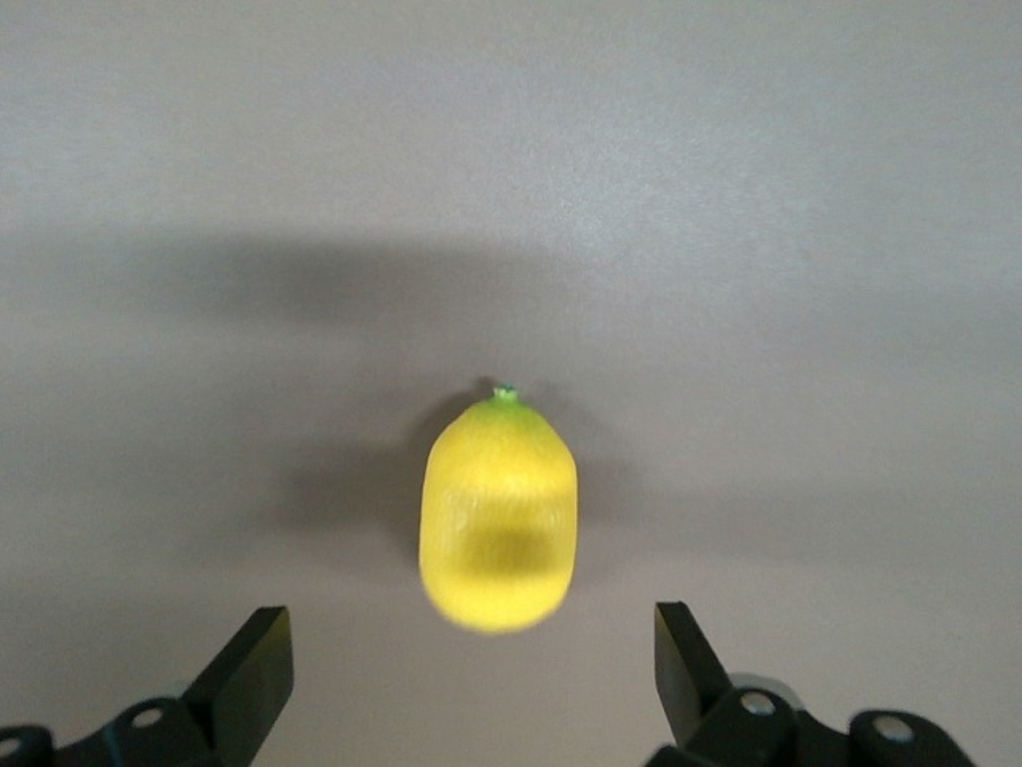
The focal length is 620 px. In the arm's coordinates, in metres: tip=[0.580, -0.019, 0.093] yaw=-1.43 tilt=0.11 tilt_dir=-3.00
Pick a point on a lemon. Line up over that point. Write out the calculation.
Lemon: pixel (499, 534)
Going straight down, the gripper lands at: (480, 535)
Error right in the image ≈ 0.006 m
Error up in the image ≈ 0.000 m
Image right, in the arm's axes = (cos(yaw), sin(yaw)) = (cos(-1.43), sin(-1.43)) = (0.140, -0.990)
Image up, in the arm's axes = (-sin(yaw), cos(yaw)) = (0.990, 0.140)
Move = error right × image right + error up × image up = 0.006 × (0.140, -0.990) + 0.000 × (0.990, 0.140) = (0.001, -0.006) m
New position = tip + move = (0.580, -0.019) + (0.001, -0.006) = (0.581, -0.025) m
Length of the move = √(0.001² + (-0.006)²) = 0.006 m
Lined up before the move (within 0.02 m)? 0.006 < 0.02, so yes
